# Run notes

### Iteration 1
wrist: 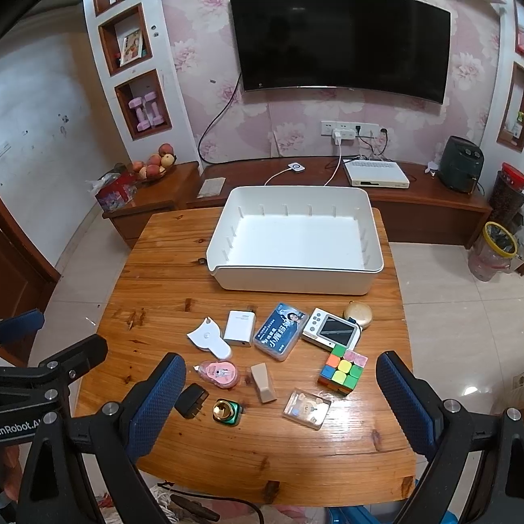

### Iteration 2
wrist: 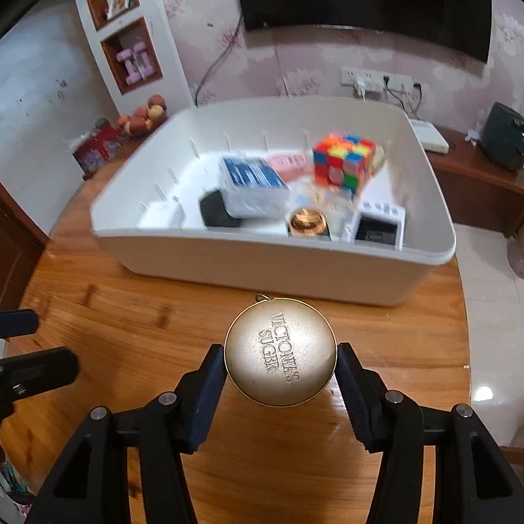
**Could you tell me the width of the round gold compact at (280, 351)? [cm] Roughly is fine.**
5 cm

